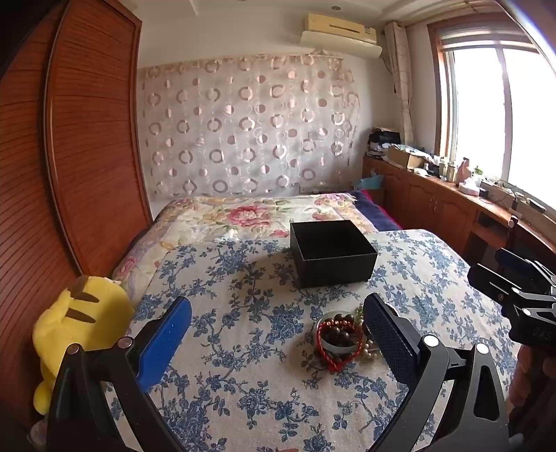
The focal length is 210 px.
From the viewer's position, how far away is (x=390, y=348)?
0.073 meters

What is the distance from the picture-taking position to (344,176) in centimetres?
225.2

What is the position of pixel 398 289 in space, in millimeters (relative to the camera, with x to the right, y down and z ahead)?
(210, 92, 322)

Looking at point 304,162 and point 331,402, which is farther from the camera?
point 304,162

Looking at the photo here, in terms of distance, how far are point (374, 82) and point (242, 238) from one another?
228.7 centimetres

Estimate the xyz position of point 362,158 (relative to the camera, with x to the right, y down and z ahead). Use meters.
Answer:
(0.981, -0.904, 2.206)

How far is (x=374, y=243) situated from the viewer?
0.451m

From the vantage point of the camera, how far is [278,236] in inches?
41.59

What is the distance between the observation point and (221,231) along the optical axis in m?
1.111

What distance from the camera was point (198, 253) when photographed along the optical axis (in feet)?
1.423

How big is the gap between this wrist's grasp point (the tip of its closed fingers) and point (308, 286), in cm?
22.0

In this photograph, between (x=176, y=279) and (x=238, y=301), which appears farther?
(x=176, y=279)

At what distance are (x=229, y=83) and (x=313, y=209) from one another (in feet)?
4.994

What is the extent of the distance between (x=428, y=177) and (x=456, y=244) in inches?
22.98

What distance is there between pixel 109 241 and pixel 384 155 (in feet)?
7.820

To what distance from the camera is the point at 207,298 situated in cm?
32.1

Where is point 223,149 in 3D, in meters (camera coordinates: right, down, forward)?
(-0.543, -0.877, 1.976)

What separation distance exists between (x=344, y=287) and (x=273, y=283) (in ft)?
0.391

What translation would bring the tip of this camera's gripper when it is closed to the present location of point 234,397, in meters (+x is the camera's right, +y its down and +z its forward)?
(-0.047, 0.142, 0.052)

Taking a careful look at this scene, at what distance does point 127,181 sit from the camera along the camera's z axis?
0.964 m

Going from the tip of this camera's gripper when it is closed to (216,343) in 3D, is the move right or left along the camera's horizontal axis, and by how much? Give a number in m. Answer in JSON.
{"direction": "left", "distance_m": 0.080}

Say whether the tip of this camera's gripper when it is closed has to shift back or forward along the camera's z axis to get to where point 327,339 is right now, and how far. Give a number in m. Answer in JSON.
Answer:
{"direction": "forward", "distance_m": 0.104}

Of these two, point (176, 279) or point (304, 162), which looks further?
point (304, 162)

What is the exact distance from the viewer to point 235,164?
2072 millimetres

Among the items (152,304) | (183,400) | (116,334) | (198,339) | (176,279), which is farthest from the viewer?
(116,334)

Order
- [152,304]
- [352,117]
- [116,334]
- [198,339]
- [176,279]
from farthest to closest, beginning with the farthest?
1. [352,117]
2. [116,334]
3. [176,279]
4. [152,304]
5. [198,339]

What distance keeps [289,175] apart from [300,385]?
217.9 centimetres
